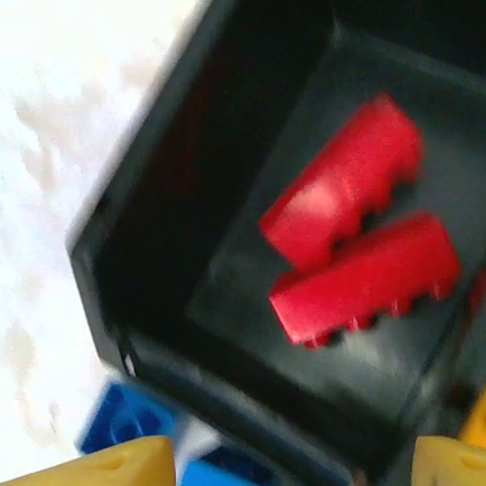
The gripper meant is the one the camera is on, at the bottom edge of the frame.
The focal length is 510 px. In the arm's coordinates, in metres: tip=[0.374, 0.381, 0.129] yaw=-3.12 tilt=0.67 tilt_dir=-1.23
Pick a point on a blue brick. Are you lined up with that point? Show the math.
Blue brick: at (127, 416)
Where the gripper would land, going straight down: (360, 409)
Error right in the picture: about -0.090 m
Error up in the picture: about -0.002 m
Picture right, in the arm's axes = (cos(yaw), sin(yaw)) = (cos(-3.12), sin(-3.12)) = (-1.000, -0.022)
Picture up, in the arm's axes = (-sin(yaw), cos(yaw)) = (0.022, -1.000)
Move = error right * picture right + error up * picture up = -0.090 * (-1.000, -0.022) + (-0.002) * (0.022, -1.000) = (0.090, 0.004) m
Goal = tip + move = (0.374, 0.381) + (0.090, 0.004) = (0.464, 0.385) m
Distance to move = sqrt(0.090^2 + 0.004^2) = 0.090 m
Lined up (within 0.02 m)? 0.090 >= 0.02, so no
